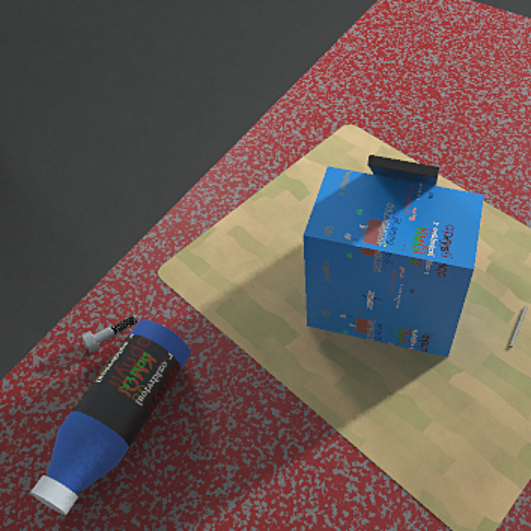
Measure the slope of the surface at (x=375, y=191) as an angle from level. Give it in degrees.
0
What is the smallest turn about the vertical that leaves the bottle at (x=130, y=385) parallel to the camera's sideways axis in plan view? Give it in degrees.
62
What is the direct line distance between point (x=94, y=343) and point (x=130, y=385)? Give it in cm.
8.1
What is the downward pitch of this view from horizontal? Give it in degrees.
54
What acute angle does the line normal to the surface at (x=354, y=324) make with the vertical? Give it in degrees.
90
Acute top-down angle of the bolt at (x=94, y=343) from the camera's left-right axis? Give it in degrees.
31
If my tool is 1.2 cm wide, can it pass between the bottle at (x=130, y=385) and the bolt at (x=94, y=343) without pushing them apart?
Yes
